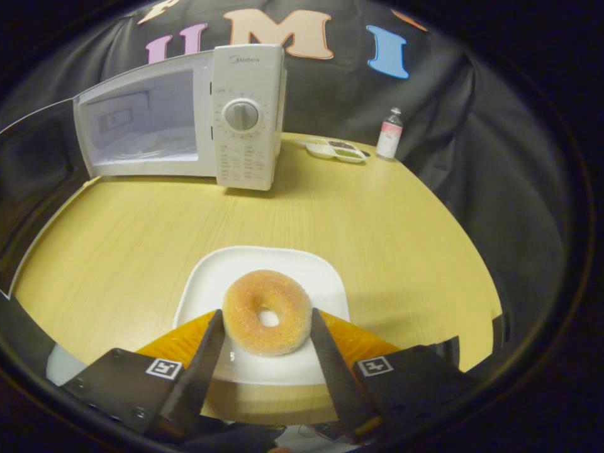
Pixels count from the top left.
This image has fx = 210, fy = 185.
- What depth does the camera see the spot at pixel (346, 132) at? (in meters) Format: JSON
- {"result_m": 0.669}
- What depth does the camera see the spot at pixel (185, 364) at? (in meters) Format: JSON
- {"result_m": 0.062}
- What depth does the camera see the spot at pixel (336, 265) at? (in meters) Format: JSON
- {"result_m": 0.230}
